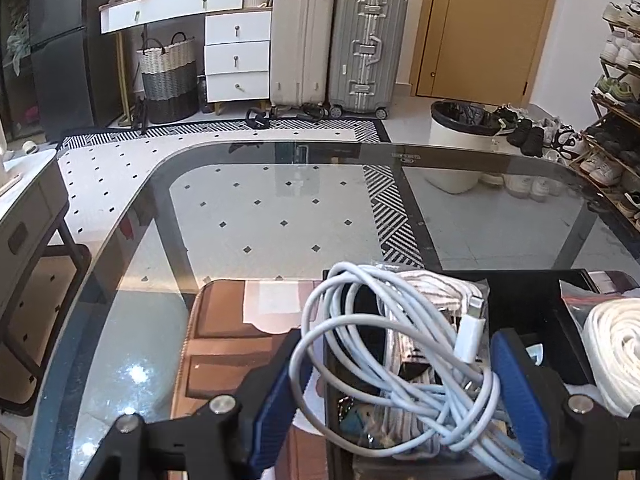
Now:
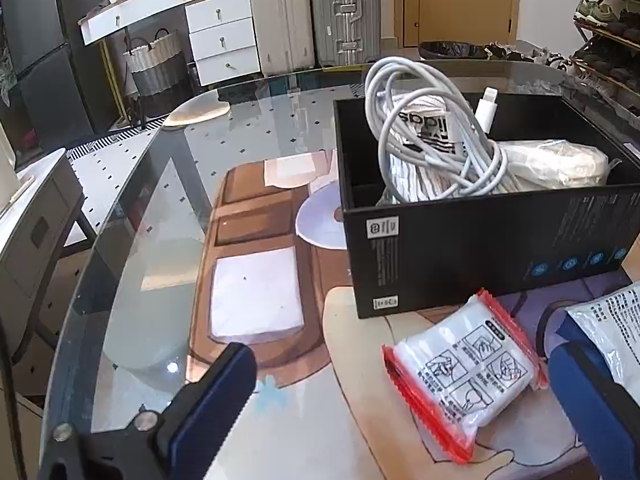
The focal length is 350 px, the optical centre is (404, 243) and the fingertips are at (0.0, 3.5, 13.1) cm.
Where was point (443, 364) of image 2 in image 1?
out of view
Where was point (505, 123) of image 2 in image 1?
[503, 293]
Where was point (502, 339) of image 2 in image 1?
out of view
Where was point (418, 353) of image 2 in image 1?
out of view
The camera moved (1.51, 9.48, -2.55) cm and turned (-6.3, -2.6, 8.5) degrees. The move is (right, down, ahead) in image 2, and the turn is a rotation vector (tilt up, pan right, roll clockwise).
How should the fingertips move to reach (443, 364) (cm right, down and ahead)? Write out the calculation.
Match in image 1: out of view, so can't triangulate
Depth: about 14.1 cm
Right of the camera: about 1.7 cm
Down from the camera: about 5.1 cm
From the fingertips = (right, down, depth) - fingertips = (1.7, 5.1, 14.1) - (0.0, 3.5, 13.1) = (1.7, 1.6, 1.0) cm
Is that point where the fingertips would close? no
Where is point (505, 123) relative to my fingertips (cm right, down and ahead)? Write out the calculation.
Match in image 1: (503, 293)
Lens distortion: too large to triangulate
Depth: about 24.9 cm
Right of the camera: about 7.8 cm
Down from the camera: about -9.2 cm
From the fingertips = (right, down, depth) - fingertips = (7.8, -9.2, 24.9) - (0.0, 3.5, 13.1) = (7.8, -12.7, 11.8) cm
Is that point where the fingertips would close? no
